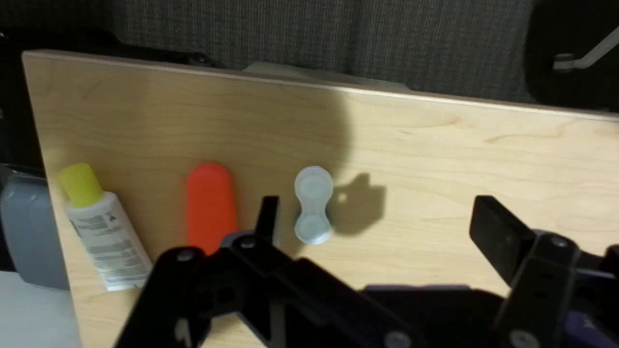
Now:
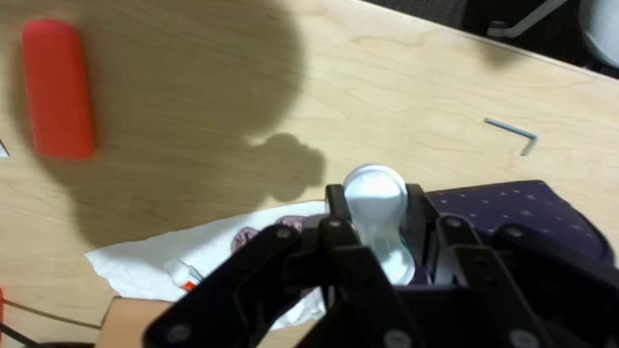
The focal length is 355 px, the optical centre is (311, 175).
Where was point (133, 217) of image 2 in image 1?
hidden
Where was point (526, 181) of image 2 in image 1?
out of view
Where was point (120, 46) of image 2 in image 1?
[267, 178]
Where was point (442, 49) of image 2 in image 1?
[584, 135]
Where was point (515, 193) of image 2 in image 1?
out of view
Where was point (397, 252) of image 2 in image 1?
out of view
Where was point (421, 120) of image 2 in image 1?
[566, 205]
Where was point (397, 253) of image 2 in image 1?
out of view
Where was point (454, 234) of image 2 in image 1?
on the gripper
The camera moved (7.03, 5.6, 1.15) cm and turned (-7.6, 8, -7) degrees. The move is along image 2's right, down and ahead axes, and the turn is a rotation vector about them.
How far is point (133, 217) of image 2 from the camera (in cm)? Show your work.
Same point in image 1: hidden, so can't triangulate
Estimated depth ~ 34.8 cm
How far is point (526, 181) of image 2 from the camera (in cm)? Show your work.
Same point in image 1: out of view, so can't triangulate
Estimated depth ~ 35.5 cm
